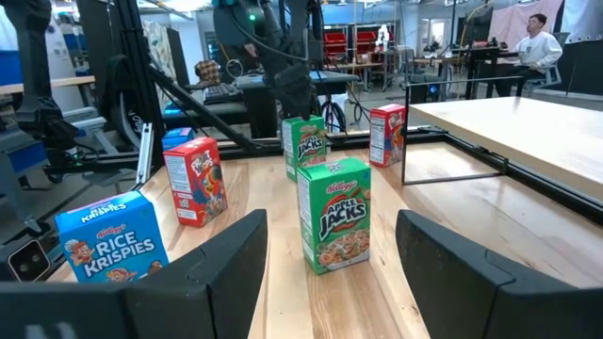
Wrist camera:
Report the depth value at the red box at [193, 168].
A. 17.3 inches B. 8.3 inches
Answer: A
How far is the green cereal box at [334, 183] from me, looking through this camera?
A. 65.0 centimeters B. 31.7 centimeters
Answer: B
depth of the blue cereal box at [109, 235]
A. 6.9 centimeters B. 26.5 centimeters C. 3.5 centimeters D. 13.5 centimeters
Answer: B
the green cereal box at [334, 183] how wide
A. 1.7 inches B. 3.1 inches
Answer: B
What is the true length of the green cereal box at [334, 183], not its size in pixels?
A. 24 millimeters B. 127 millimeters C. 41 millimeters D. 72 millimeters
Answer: B
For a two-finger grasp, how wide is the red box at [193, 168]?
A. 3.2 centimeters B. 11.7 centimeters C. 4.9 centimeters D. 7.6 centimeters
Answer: D
